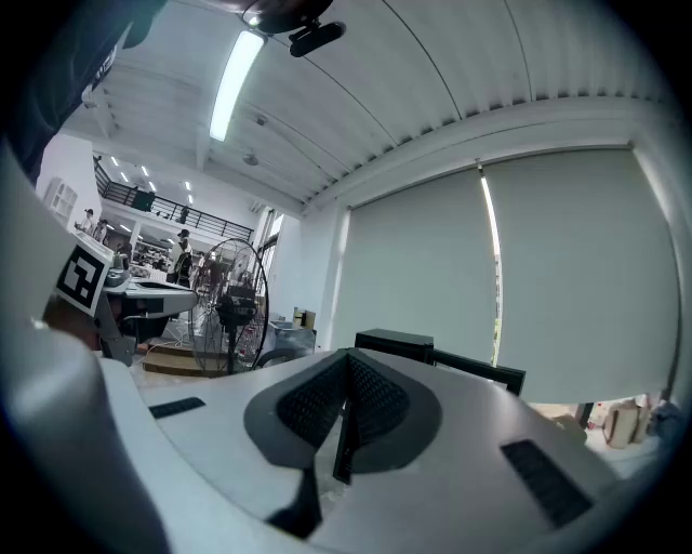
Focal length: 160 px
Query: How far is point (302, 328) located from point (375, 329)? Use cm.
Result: 130 centimeters
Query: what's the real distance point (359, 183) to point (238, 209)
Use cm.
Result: 720 centimeters
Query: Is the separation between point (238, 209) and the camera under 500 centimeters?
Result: no
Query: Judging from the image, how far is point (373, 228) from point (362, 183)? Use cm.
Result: 71 centimeters
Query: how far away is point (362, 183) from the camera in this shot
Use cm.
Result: 217 centimeters
